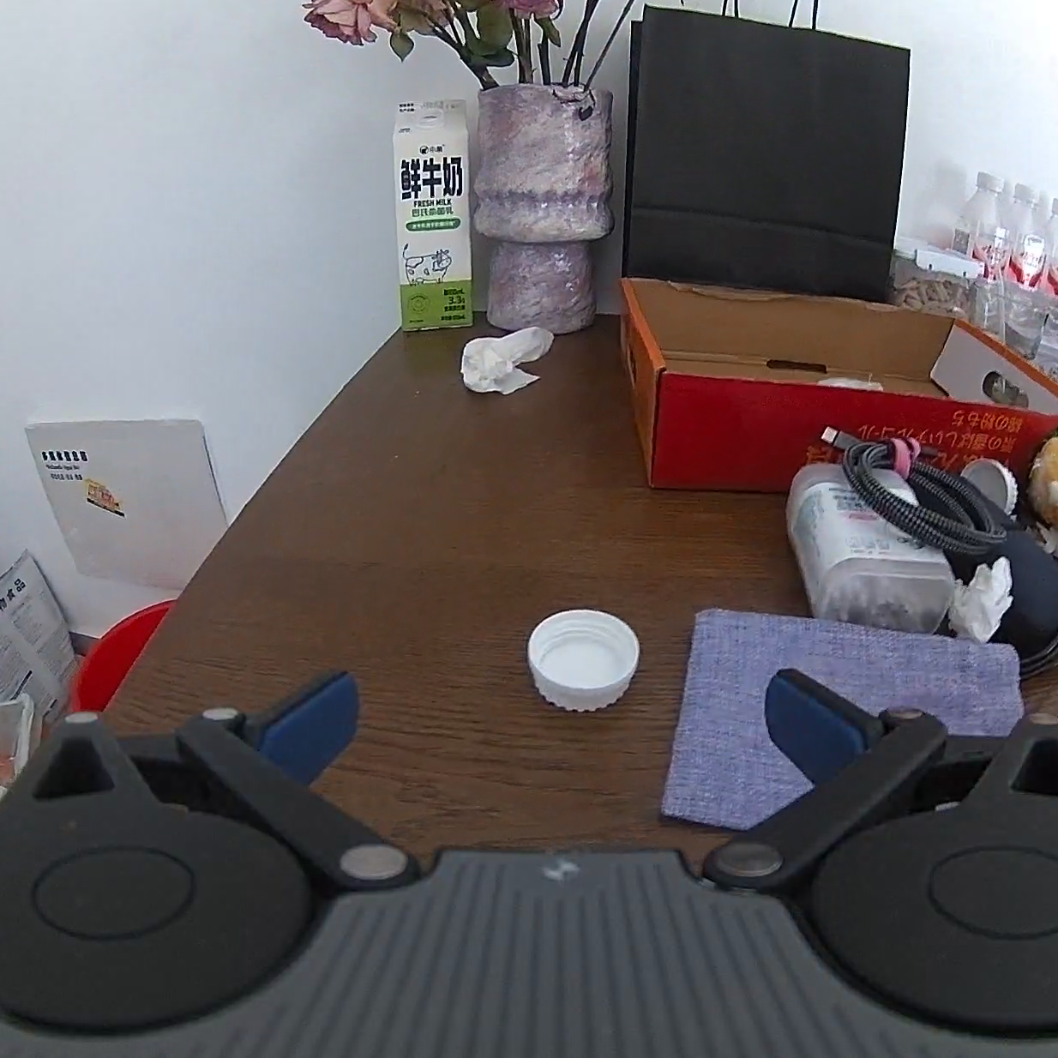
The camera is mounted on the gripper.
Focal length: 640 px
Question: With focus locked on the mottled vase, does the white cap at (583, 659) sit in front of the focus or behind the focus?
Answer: In front of the focus.

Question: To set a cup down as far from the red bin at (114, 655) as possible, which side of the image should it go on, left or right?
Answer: Right.

